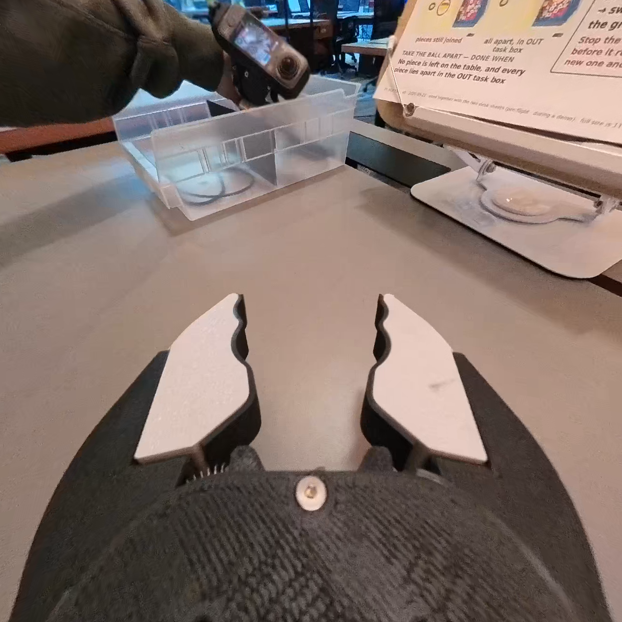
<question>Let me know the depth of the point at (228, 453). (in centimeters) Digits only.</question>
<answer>6.9</answer>
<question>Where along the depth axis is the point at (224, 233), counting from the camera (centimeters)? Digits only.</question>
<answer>31.4</answer>
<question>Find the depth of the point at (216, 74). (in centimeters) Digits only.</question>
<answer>33.8</answer>
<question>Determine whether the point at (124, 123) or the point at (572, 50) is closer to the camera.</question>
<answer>point at (572, 50)</answer>
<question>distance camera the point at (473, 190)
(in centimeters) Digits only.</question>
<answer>35.1</answer>
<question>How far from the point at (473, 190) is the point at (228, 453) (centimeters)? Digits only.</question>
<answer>42.1</answer>
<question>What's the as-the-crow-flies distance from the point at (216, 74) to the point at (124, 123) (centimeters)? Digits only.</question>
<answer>15.9</answer>
